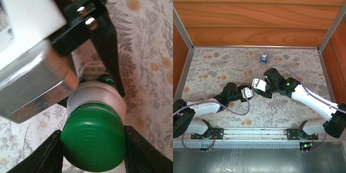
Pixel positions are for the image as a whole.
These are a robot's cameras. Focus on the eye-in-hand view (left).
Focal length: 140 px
**Question:** please estimate depth for the surface at (150,65)
Use inches. Roughly is fine. Leave out the unit.
**Answer:** 13

**Question:** please estimate depth for the green cap at (92,144)
Use inches. Roughly is fine. Leave out the unit.
**Answer:** 3

**Question:** please estimate depth for the surface at (119,143)
Use inches. Roughly is fine. Leave out the unit.
**Answer:** 3

**Question:** please estimate depth for the surface at (103,140)
Use inches. Roughly is fine. Leave out the unit.
**Answer:** 3

**Question:** Is the surface at (36,101) less than 1.2in away from where the picture was taken?
**Answer:** nope

**Question:** depth of the surface at (158,30)
Use inches. Roughly is fine. Leave out the unit.
**Answer:** 14

